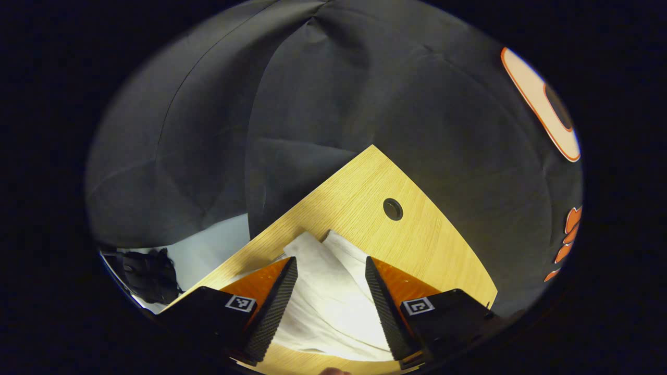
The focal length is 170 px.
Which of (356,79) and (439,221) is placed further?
(439,221)

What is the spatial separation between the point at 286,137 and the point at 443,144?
1.137 feet

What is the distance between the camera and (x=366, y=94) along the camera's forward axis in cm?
28.0

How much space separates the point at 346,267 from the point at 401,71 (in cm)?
39.3

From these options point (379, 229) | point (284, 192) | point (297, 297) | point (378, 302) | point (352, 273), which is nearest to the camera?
point (378, 302)

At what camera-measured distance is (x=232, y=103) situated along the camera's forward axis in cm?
22.4

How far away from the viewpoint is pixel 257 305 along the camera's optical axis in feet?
0.216

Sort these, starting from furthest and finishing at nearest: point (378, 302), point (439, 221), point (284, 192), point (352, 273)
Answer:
1. point (284, 192)
2. point (439, 221)
3. point (352, 273)
4. point (378, 302)

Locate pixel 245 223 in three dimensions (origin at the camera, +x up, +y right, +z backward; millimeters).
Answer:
(-191, -447, -751)

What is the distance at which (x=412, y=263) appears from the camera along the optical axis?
0.277 m

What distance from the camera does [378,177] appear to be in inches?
14.49

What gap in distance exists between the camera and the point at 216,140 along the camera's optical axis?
0.278 m

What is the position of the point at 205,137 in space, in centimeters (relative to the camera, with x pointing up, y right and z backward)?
(12.3, -26.1, -25.2)

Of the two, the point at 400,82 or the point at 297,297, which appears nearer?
the point at 297,297

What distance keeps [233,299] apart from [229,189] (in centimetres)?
47.6

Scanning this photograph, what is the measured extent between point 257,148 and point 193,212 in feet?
1.249

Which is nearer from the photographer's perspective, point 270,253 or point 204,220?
point 270,253

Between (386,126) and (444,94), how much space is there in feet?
0.534

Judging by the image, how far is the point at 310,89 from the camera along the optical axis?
26.2cm

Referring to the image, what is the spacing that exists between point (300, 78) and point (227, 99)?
13.8cm

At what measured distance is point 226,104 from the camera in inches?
8.55

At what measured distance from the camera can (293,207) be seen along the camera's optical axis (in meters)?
0.252

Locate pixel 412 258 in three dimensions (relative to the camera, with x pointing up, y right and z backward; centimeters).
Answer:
(-15.7, 16.1, -28.3)
